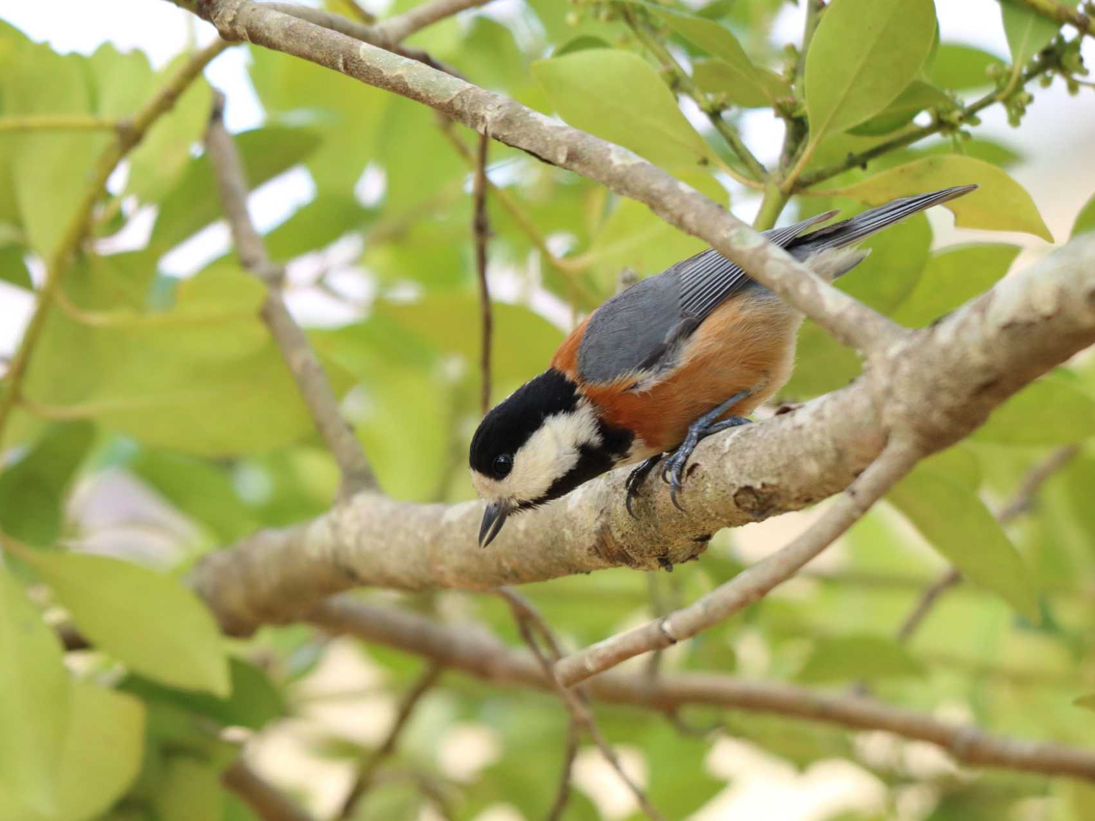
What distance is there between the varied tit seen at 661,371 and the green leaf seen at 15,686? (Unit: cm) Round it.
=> 15cm
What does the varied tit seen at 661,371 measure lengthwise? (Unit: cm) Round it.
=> 12cm
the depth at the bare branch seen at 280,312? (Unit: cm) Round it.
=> 40cm
